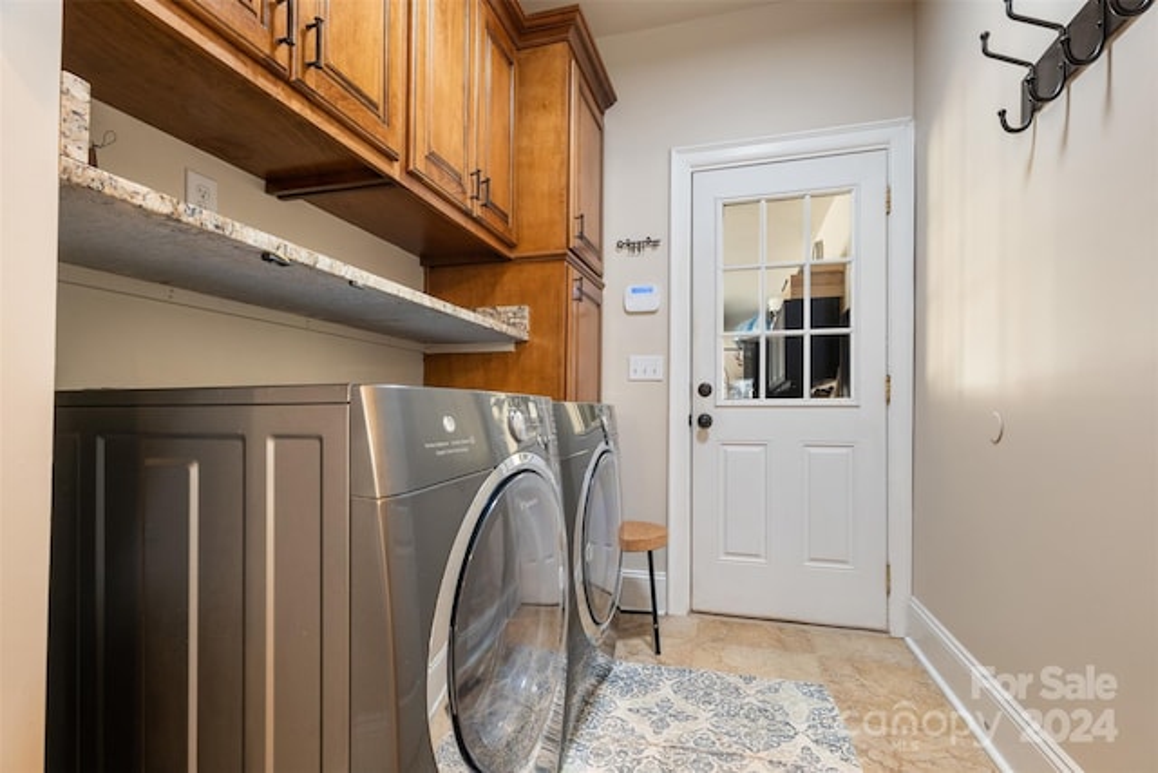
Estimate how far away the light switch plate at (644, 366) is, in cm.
248.4
